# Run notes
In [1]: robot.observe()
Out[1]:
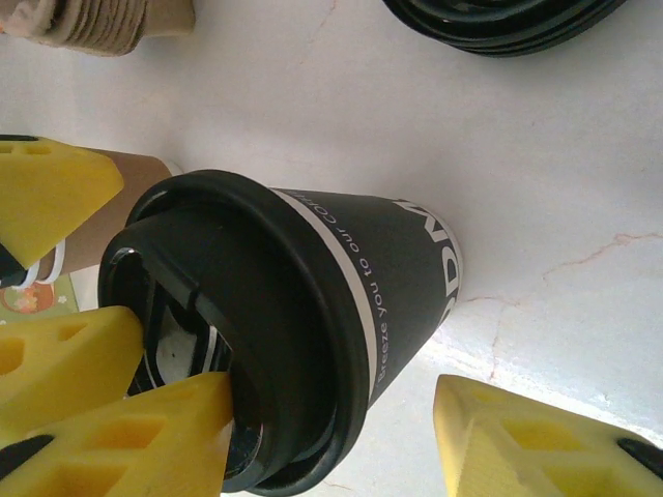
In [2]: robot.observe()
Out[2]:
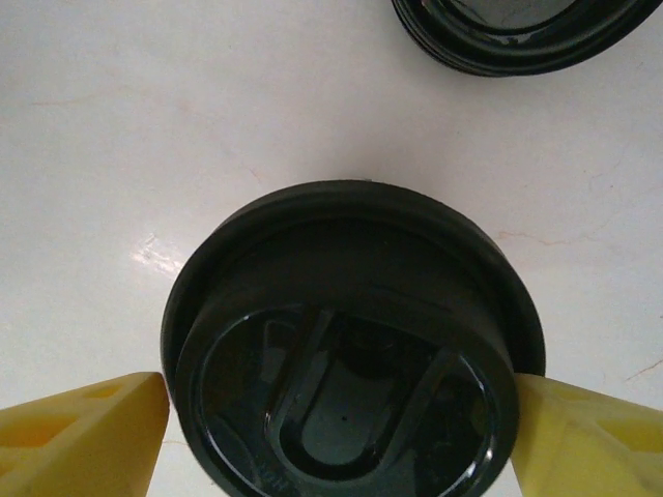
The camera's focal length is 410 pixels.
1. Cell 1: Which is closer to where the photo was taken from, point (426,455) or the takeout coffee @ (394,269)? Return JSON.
{"result": "takeout coffee @ (394,269)"}
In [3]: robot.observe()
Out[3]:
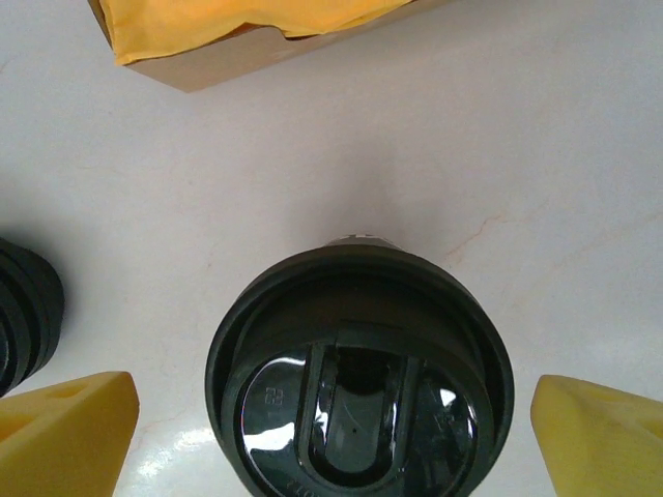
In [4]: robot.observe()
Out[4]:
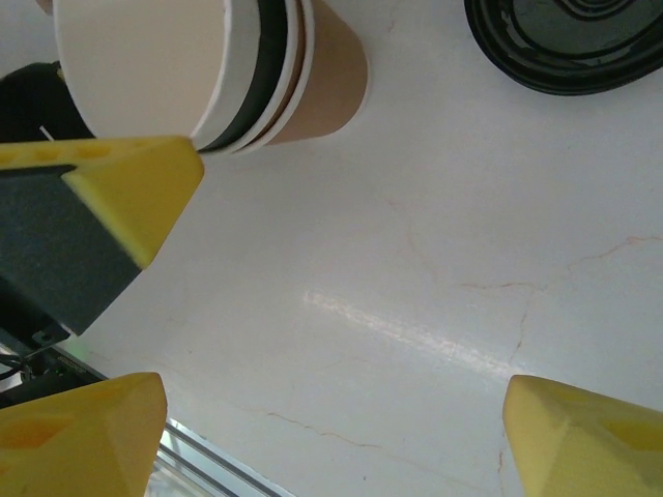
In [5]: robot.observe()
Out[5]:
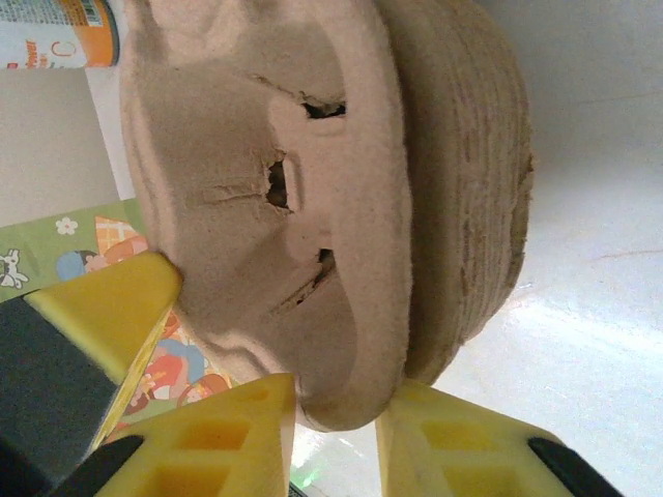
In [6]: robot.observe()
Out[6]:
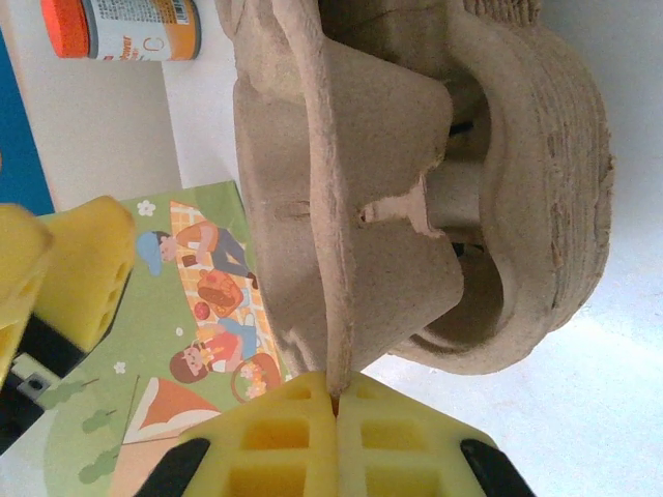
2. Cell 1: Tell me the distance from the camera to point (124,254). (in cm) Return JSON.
{"result_cm": 9.6}
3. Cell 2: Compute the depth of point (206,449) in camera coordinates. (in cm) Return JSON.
{"result_cm": 8.7}
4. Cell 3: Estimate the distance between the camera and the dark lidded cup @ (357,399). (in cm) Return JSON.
{"result_cm": 9.6}
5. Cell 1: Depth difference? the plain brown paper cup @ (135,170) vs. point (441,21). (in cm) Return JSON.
{"result_cm": 12.0}
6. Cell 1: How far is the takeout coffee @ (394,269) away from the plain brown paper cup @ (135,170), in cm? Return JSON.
{"result_cm": 19.7}
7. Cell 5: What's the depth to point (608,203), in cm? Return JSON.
{"result_cm": 12.3}
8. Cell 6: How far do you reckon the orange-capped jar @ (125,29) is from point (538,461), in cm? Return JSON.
{"result_cm": 40.0}
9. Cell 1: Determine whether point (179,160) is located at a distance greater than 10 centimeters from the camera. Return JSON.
{"result": true}
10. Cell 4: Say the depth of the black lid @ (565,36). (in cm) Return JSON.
{"result_cm": 16.4}
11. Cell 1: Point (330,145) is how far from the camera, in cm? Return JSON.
{"result_cm": 21.2}
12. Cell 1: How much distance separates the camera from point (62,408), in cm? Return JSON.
{"result_cm": 8.5}
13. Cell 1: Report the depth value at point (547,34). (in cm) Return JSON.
{"result_cm": 11.9}
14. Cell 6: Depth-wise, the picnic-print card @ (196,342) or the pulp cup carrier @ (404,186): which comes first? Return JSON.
{"result": "pulp cup carrier"}
